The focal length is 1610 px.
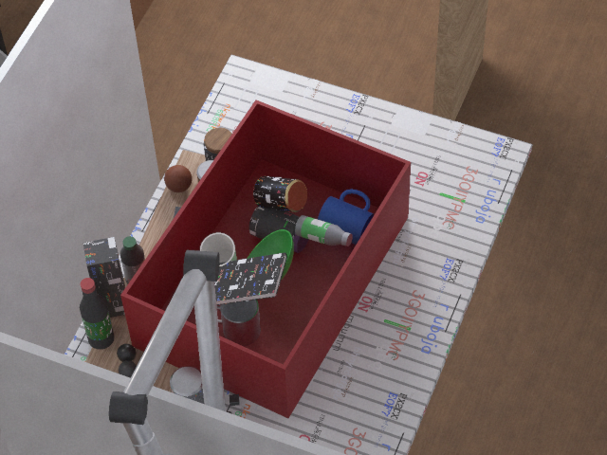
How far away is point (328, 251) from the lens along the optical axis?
3.766 metres

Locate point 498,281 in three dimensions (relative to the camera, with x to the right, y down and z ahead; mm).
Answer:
(565, 155, 4678)

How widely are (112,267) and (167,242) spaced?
136 mm

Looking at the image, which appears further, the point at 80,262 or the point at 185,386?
the point at 80,262

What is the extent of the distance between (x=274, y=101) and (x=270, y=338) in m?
0.687

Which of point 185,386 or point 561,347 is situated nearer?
point 185,386

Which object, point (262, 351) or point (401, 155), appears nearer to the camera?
point (262, 351)

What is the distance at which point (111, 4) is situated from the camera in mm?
4018

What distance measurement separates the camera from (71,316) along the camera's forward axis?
4.419 metres

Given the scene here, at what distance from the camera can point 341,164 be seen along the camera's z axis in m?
3.766

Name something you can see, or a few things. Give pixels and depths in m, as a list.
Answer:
- book [249,279]: 3.468 m
- bottle [321,231]: 3.637 m

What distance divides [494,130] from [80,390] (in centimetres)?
222.6

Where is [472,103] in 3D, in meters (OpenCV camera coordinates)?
(0.530, -0.387, 5.048)

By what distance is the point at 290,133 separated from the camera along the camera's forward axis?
3770 mm

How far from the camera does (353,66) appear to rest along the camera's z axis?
5145 millimetres

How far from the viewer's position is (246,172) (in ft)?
12.654

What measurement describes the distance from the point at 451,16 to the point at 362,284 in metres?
1.196

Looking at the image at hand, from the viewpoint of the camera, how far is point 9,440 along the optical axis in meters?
3.472
